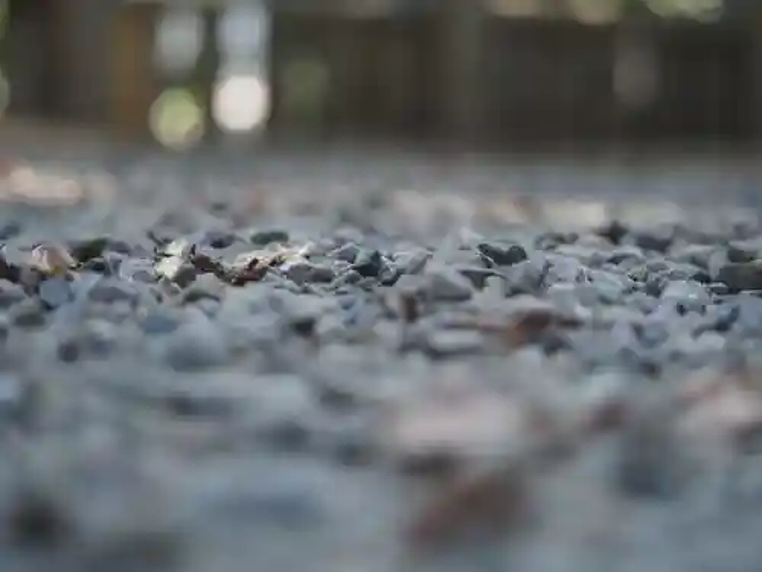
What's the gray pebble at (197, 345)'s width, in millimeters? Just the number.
21

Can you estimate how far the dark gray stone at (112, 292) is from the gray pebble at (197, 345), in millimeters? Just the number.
98

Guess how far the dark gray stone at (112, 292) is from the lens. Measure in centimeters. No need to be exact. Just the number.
79

